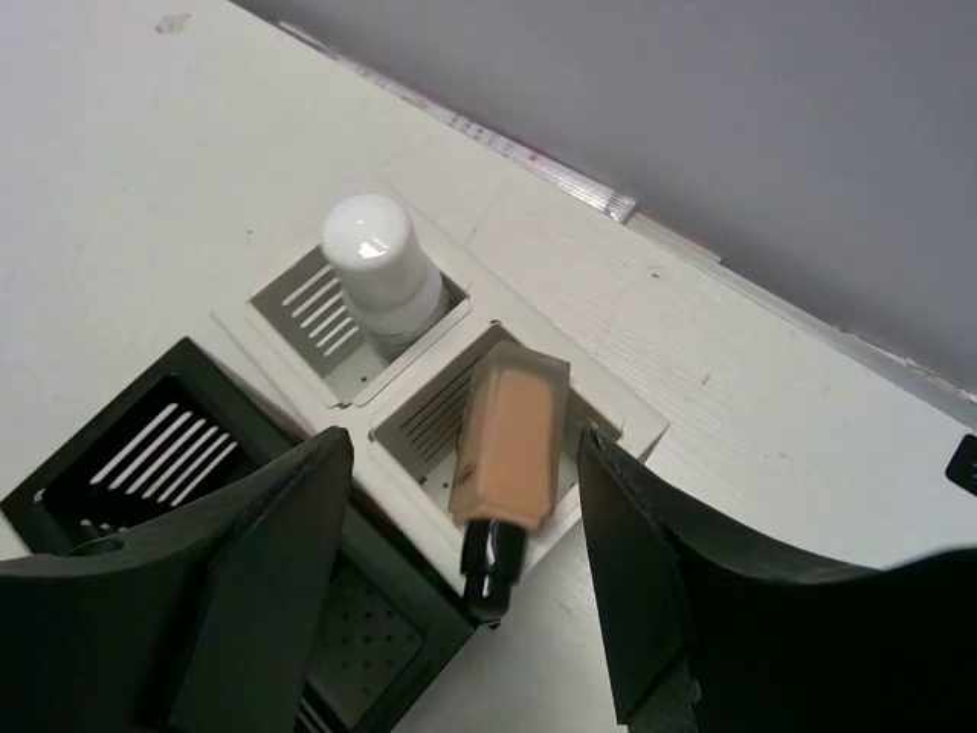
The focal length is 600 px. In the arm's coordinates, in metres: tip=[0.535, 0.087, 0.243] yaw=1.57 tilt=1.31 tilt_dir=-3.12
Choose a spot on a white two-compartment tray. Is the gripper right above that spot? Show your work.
White two-compartment tray: at (611, 400)
Where the gripper would land: (486, 499)
Gap right in the picture ≈ 0.049 m
Gap up in the picture ≈ 0.046 m
Picture right, in the arm's axes = (cos(yaw), sin(yaw)) = (cos(1.57), sin(1.57)) = (0.001, 1.000)
Picture up, in the arm's axes = (-sin(yaw), cos(yaw)) = (-1.000, 0.001)
Move = gap right × picture right + gap up × picture up = 0.049 × (0.001, 1.000) + 0.046 × (-1.000, 0.001) = (-0.046, 0.049) m
New position = tip + move = (0.535, 0.087) + (-0.046, 0.049) = (0.489, 0.136) m
Distance to move = √((-0.046)² + 0.049²) = 0.067 m
Lined up (within 0.02 m)? 0.067 ≥ 0.02, so no
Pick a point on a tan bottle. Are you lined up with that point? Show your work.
Tan bottle: at (518, 435)
Where the gripper would land: (486, 499)
Gap right in the picture ≈ 0.011 m
Gap up in the picture ≈ 0.024 m
Picture right, in the arm's axes = (cos(yaw), sin(yaw)) = (cos(1.57), sin(1.57)) = (0.001, 1.000)
Picture up, in the arm's axes = (-sin(yaw), cos(yaw)) = (-1.000, 0.001)
Move = gap right × picture right + gap up × picture up = 0.011 × (0.001, 1.000) + 0.024 × (-1.000, 0.001) = (-0.024, 0.011) m
New position = tip + move = (0.535, 0.087) + (-0.024, 0.011) = (0.511, 0.098) m
Distance to move = √((-0.024)² + 0.011²) = 0.026 m
Lined up (within 0.02 m)? 0.026 ≥ 0.02, so no
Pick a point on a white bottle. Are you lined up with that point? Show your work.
White bottle: at (374, 260)
Where the gripper would land: (486, 499)
Gap right in the picture ≈ -0.039 m
Gap up in the picture ≈ 0.081 m
Picture right, in the arm's axes = (cos(yaw), sin(yaw)) = (cos(1.57), sin(1.57)) = (0.001, 1.000)
Picture up, in the arm's axes = (-sin(yaw), cos(yaw)) = (-1.000, 0.001)
Move = gap right × picture right + gap up × picture up = -0.039 × (0.001, 1.000) + 0.081 × (-1.000, 0.001) = (-0.081, -0.039) m
New position = tip + move = (0.535, 0.087) + (-0.081, -0.039) = (0.454, 0.048) m
Distance to move = √((-0.081)² + (-0.039)²) = 0.090 m
Lined up (within 0.02 m)? 0.090 ≥ 0.02, so no
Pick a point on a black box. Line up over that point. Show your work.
Black box: at (138, 458)
Where the gripper would land: (486, 499)
Gap right in the picture ≈ -0.177 m
Gap up in the picture ≈ 0.034 m
Picture right, in the arm's axes = (cos(yaw), sin(yaw)) = (cos(1.57), sin(1.57)) = (0.001, 1.000)
Picture up, in the arm's axes = (-sin(yaw), cos(yaw)) = (-1.000, 0.001)
Move = gap right × picture right + gap up × picture up = -0.177 × (0.001, 1.000) + 0.034 × (-1.000, 0.001) = (-0.034, -0.177) m
New position = tip + move = (0.535, 0.087) + (-0.034, -0.177) = (0.501, -0.090) m
Distance to move = √((-0.034)² + (-0.177)²) = 0.180 m
Lined up before moving (within 0.02 m)? 0.180 ≥ 0.02, so no
